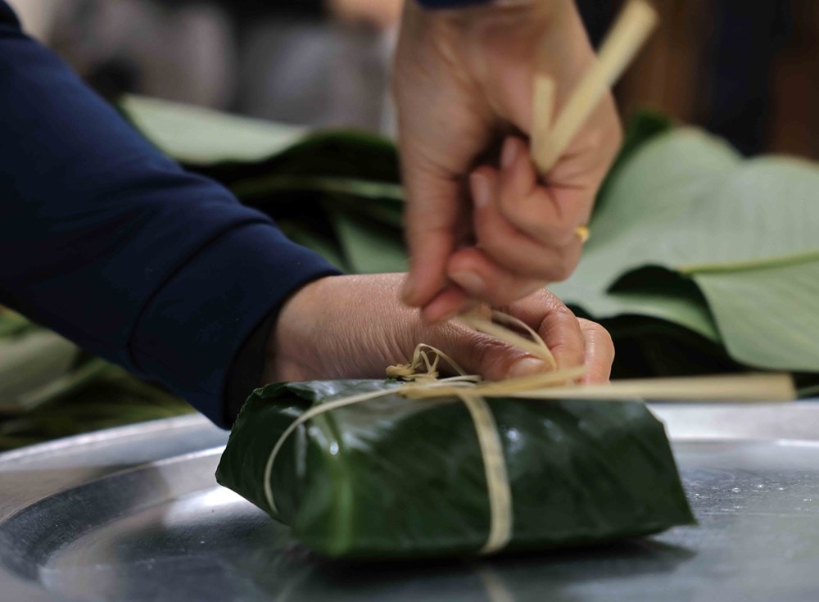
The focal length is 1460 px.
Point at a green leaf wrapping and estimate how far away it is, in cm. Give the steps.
Position in the image: (442, 472)
Edge pixels: (223, 462), (678, 482)
Span in the image = √((678 − 223)² + (482 − 462)²) = 455 px
Real span ≈ 20.0 cm
Distance from the camera = focal length × real span ÷ span in the image = 1460 × 20.0 ÷ 455 = 64.2 cm
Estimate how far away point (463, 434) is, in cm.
64.5
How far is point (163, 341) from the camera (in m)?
0.858
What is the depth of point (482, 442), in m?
0.643
